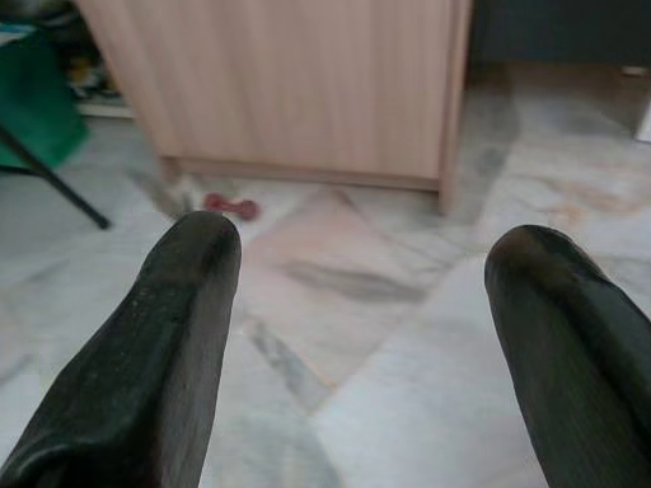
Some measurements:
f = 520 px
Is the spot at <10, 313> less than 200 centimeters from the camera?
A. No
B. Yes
B. Yes
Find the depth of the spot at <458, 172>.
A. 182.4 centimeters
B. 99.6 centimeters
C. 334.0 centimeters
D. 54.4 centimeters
B. 99.6 centimeters
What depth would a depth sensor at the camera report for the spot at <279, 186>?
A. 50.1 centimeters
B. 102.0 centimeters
B. 102.0 centimeters
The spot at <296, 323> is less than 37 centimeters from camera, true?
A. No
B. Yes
A. No
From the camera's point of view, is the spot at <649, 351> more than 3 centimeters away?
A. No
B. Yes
B. Yes
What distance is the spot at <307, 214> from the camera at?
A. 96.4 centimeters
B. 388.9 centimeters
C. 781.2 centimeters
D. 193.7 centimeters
A. 96.4 centimeters
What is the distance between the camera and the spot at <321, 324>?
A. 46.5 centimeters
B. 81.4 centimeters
B. 81.4 centimeters
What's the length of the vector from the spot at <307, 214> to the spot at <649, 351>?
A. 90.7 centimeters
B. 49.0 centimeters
A. 90.7 centimeters
